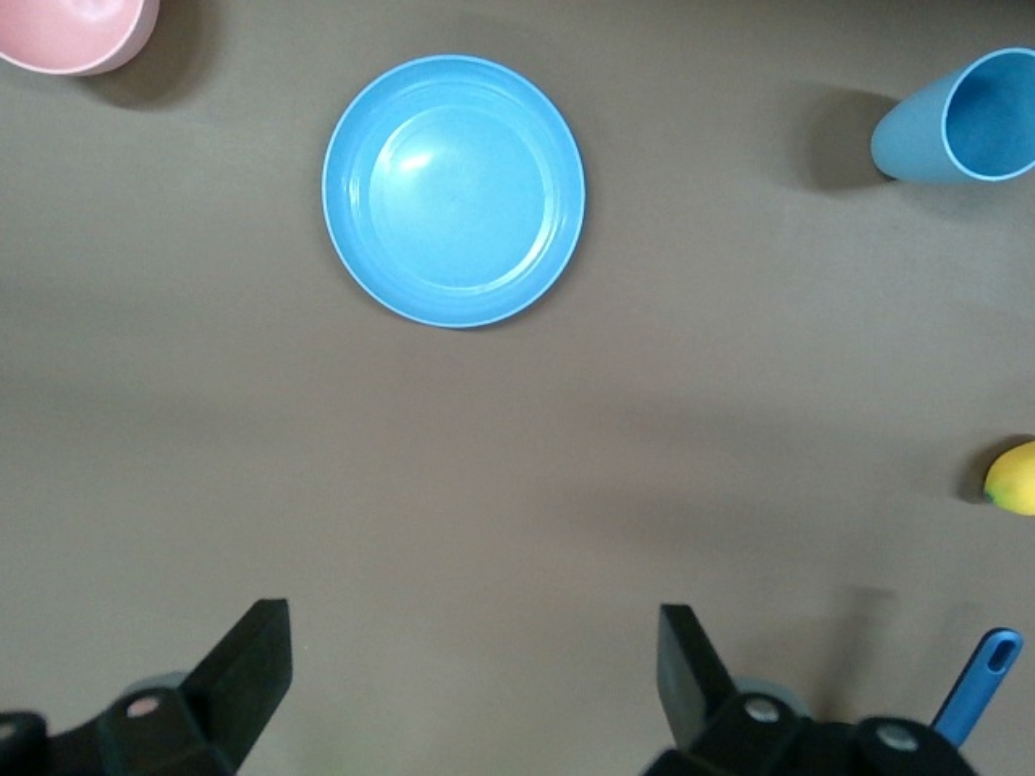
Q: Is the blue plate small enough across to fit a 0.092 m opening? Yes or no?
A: No.
